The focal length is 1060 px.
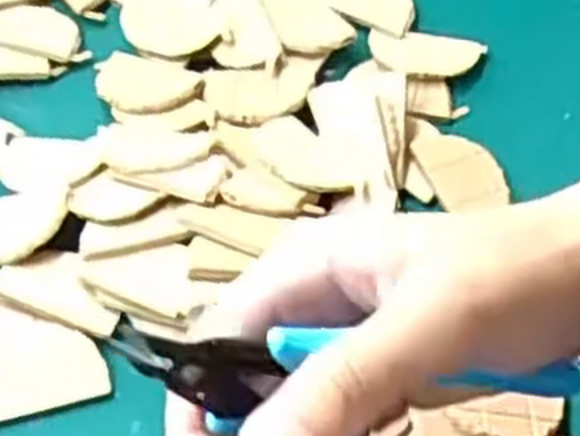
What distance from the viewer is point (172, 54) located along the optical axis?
65.1cm

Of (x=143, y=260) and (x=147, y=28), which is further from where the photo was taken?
(x=147, y=28)

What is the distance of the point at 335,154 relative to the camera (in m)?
0.59

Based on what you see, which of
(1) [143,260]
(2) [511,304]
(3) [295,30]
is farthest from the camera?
(3) [295,30]

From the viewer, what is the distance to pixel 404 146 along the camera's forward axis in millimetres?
603

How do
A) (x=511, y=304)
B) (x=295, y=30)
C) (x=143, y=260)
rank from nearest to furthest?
(x=511, y=304) < (x=143, y=260) < (x=295, y=30)

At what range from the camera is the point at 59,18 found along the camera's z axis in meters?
0.67

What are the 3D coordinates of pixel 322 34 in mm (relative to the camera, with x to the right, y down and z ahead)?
(20, -114, 645)

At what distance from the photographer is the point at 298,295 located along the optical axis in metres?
0.26

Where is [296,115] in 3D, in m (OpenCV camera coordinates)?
(0.004, -0.060, 0.617)

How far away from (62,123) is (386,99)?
7.64 inches

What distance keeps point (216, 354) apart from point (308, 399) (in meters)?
0.02

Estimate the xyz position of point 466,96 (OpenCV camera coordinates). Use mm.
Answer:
(107, -74, 634)

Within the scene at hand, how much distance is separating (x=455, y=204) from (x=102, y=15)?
265 mm

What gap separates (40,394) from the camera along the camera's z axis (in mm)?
551

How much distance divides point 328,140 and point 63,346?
18.3 centimetres

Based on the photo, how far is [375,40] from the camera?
0.65 metres

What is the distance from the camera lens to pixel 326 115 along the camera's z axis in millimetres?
611

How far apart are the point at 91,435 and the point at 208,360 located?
1.073ft

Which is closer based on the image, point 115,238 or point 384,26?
point 115,238

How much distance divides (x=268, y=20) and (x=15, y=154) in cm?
17.3

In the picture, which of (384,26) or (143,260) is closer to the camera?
(143,260)

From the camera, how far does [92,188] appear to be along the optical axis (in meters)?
0.58
